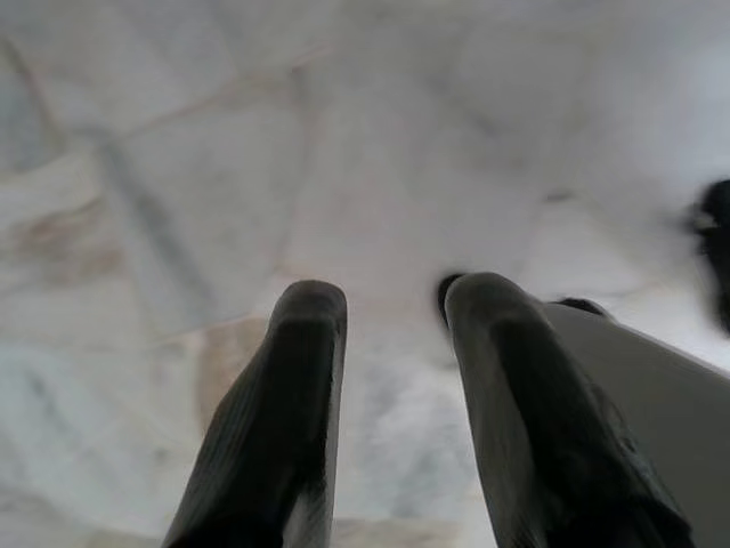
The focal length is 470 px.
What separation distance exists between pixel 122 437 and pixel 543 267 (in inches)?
29.77

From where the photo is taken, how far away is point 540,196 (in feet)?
1.900

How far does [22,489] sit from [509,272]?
0.968m

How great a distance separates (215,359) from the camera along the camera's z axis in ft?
2.323

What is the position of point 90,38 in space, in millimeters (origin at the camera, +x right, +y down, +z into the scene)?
(-521, -435, 846)

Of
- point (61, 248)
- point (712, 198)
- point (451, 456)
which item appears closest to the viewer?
point (712, 198)

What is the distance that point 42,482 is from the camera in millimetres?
855

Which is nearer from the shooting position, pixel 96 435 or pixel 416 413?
pixel 416 413

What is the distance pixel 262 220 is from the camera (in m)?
0.653

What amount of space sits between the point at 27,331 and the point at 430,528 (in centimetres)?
78.0

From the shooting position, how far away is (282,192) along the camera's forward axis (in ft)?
2.106

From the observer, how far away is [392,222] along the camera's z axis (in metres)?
0.617

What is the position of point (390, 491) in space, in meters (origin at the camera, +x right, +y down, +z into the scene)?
(0.027, 0.317, 0.672)

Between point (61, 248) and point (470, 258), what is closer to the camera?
point (470, 258)

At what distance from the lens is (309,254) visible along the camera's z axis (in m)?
0.644

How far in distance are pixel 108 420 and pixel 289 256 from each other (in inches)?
18.92

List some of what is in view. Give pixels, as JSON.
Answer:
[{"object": "pale marble floor", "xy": [171, 171]}]

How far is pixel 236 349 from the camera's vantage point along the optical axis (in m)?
0.691
